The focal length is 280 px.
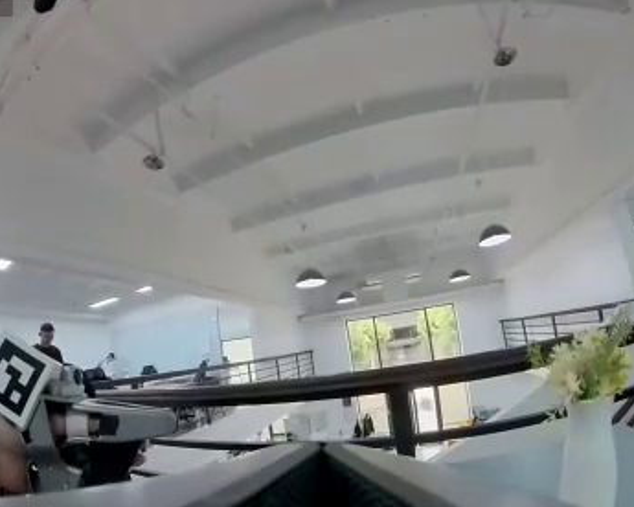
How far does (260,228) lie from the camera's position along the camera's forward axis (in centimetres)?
537.6

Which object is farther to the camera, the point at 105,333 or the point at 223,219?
the point at 105,333

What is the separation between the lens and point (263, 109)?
3195mm

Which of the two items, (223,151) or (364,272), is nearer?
(223,151)

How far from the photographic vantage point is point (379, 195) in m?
4.934

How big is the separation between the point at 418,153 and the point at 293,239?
116.81 inches

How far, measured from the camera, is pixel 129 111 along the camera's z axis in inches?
100.00

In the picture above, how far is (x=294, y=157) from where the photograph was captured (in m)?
4.012

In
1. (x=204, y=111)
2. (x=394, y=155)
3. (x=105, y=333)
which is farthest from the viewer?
(x=105, y=333)

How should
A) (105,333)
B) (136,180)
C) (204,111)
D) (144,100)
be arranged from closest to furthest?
(144,100), (204,111), (136,180), (105,333)

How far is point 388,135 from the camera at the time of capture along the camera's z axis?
12.363 feet

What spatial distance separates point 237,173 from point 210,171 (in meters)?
0.413

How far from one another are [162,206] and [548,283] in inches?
272.02

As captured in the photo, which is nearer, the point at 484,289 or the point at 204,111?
the point at 204,111

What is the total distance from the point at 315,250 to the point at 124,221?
12.724 ft

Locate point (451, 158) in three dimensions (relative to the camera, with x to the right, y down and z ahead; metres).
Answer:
(2.188, -1.628, 4.336)

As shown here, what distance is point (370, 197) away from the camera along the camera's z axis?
496.7cm

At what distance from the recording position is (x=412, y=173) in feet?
15.034

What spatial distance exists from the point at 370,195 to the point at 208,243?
2992 millimetres

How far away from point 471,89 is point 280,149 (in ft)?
8.433

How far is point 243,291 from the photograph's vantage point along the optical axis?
557.4 cm

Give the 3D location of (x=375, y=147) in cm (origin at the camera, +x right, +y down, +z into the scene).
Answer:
(84.4, -156.3, 400.2)

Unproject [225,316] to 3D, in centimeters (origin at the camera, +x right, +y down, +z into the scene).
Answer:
(-214.1, 142.1, 611.7)
